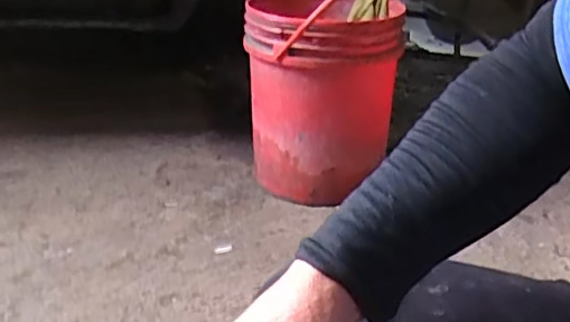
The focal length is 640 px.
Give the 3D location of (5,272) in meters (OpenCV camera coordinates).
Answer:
(-0.440, 0.174, 1.052)

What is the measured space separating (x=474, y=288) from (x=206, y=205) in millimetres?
858

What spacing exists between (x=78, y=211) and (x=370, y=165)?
57.2cm

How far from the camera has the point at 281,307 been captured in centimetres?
30.9

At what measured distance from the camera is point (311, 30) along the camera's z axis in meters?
1.087

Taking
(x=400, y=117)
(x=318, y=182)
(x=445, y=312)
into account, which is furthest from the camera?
(x=400, y=117)

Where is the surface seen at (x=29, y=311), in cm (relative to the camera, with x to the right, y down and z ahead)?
(-36.9, 21.7, 96.7)

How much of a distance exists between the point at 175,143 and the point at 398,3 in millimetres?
621

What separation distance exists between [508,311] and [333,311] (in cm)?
17.5

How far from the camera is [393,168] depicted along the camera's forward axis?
1.127ft

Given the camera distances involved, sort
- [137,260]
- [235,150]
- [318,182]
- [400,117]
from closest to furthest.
1. [137,260]
2. [318,182]
3. [235,150]
4. [400,117]

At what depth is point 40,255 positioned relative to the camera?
43.46 inches

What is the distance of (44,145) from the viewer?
1.497m

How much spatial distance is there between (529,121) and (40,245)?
0.979m

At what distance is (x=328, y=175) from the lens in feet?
3.975

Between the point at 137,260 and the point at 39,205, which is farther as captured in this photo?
the point at 39,205

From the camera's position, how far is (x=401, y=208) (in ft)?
1.096

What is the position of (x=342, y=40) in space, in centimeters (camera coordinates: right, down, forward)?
(9.8, -20.5, 107.9)

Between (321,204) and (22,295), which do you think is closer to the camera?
(22,295)

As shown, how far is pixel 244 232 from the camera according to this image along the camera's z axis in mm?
1161

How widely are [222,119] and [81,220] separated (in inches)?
19.89

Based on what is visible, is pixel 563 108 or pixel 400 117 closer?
pixel 563 108

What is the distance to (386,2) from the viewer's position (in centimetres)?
130.2
